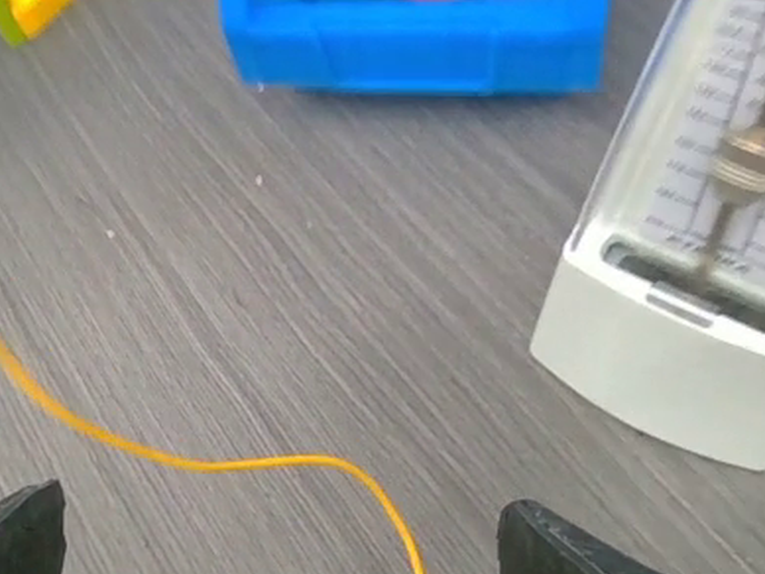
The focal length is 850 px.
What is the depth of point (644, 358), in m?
0.271
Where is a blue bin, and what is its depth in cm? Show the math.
Position in the image: (327, 32)
Endpoints: (221, 16), (606, 16)
Apparent span = 606 - 221 = 385 px
True span ≈ 14.9 cm
Depth = focal length · true span / apparent span = 850 · 14.9 / 385 = 32.9 cm
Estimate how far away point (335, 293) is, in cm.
35.4
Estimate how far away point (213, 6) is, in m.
0.437
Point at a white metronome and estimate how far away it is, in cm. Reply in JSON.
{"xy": [726, 258], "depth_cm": 23.6}
